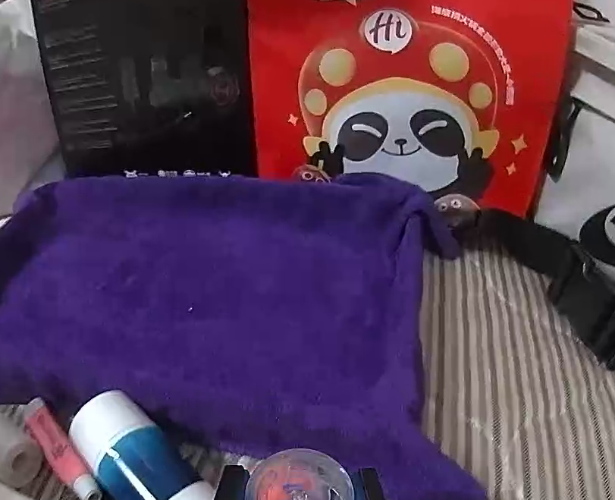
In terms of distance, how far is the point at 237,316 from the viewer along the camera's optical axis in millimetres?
281

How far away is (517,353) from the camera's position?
26.1 cm

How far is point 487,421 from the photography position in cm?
21.9

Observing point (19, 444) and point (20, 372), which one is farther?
point (20, 372)

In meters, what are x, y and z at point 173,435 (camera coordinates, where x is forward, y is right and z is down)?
(0.207, -0.066, 0.088)

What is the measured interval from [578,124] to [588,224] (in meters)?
0.076

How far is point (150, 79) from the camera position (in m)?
0.375

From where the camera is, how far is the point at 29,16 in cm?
37.7

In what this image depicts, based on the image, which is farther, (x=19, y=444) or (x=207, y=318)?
(x=207, y=318)

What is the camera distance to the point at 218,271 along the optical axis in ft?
1.051

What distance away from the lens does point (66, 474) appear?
17.1cm

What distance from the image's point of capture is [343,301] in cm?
29.0

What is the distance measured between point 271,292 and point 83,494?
0.172 m

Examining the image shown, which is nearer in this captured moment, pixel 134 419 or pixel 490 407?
pixel 134 419

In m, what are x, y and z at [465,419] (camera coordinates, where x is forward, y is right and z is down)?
(0.219, 0.083, 0.085)

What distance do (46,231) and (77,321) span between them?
0.446ft

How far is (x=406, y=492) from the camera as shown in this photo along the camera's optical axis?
0.563 feet

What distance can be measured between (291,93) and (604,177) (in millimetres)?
238

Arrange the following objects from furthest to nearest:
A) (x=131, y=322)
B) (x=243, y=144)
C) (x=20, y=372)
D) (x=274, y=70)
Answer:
(x=243, y=144) → (x=274, y=70) → (x=131, y=322) → (x=20, y=372)

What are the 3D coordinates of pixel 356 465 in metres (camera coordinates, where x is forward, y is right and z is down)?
(0.180, 0.021, 0.090)

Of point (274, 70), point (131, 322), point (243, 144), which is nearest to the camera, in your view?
point (131, 322)

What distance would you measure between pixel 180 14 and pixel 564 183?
0.326 m
